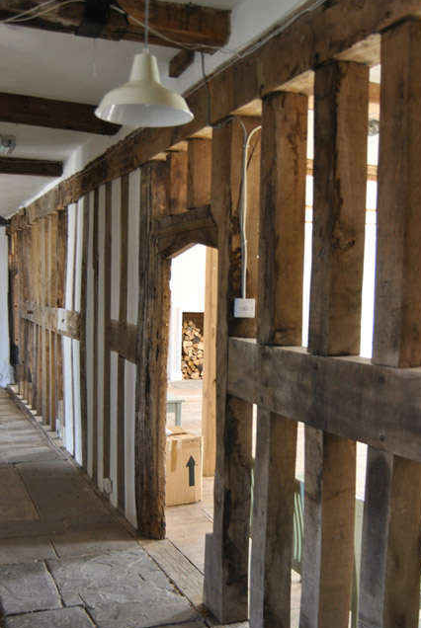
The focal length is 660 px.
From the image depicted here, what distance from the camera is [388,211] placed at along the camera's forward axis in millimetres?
2165

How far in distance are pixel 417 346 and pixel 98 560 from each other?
9.34 feet

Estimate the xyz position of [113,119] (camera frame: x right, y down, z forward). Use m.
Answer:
(-0.37, -0.73, 2.56)

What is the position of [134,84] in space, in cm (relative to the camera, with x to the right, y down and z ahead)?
(-26, -80, 238)

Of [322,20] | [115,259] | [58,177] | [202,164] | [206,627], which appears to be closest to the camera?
[322,20]

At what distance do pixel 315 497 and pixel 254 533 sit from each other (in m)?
0.62

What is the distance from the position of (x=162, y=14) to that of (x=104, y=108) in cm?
105

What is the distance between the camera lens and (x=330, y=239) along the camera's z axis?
249cm

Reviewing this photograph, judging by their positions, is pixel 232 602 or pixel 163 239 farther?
pixel 163 239

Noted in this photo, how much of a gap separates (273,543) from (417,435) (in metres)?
1.17

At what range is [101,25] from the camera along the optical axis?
3183 mm

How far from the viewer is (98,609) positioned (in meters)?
3.50

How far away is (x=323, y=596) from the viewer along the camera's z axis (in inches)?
99.4

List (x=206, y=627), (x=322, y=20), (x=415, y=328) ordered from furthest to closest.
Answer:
1. (x=206, y=627)
2. (x=322, y=20)
3. (x=415, y=328)

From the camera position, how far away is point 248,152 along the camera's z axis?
336cm

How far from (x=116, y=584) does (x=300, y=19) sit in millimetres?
3103

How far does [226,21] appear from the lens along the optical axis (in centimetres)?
337

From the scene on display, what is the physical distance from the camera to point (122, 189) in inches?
203

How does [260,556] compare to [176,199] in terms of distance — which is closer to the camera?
[260,556]

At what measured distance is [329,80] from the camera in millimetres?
2502

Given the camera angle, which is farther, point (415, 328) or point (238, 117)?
point (238, 117)

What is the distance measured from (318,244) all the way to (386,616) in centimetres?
135

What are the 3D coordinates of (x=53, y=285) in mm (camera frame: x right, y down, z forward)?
(-1853, -328, 7941)
